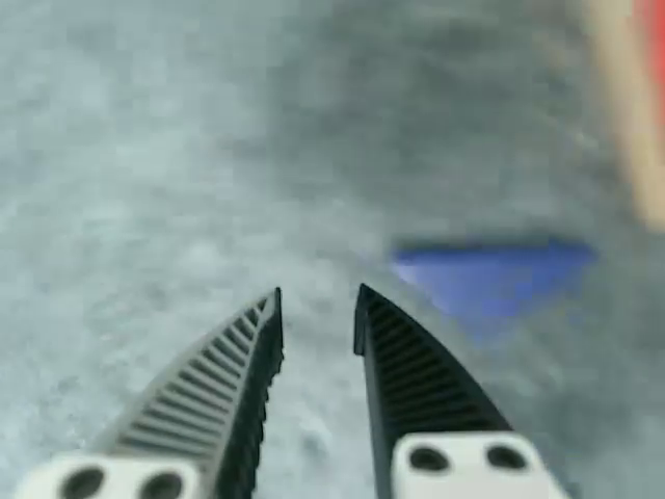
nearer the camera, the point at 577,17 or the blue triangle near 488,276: point at 577,17
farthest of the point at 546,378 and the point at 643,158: point at 546,378
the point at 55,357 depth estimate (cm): 18.2
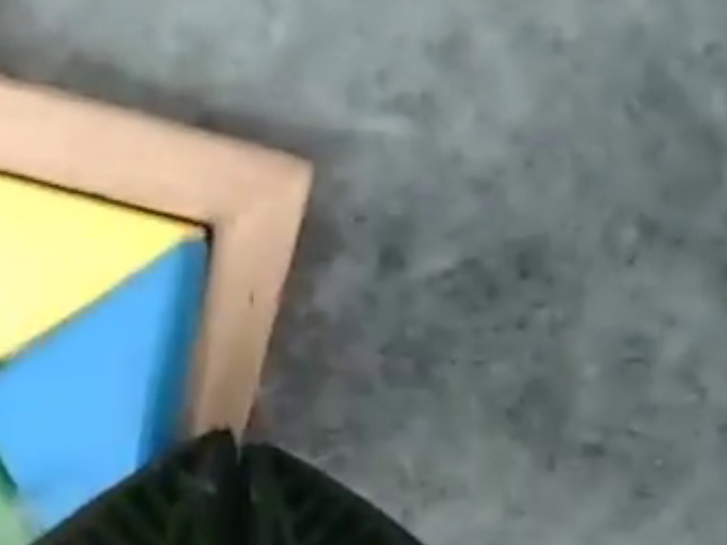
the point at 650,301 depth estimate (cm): 12.9
